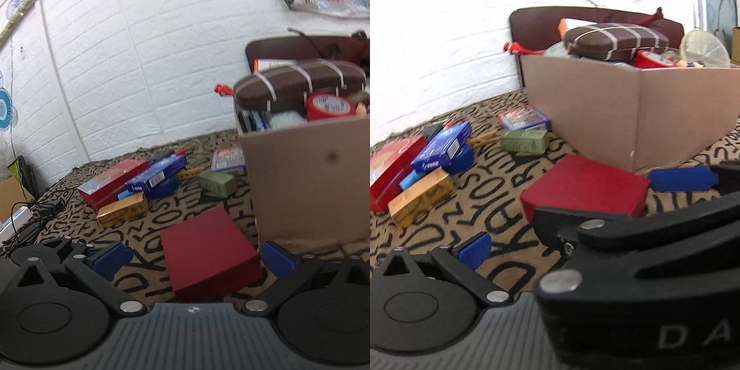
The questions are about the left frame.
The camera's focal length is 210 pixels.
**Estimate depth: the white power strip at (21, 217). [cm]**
43.4

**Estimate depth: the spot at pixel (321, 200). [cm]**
13.0

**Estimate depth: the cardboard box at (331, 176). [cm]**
11.9

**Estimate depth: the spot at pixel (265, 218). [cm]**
14.8

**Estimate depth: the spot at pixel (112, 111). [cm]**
66.0

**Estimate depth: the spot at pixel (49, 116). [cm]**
69.7

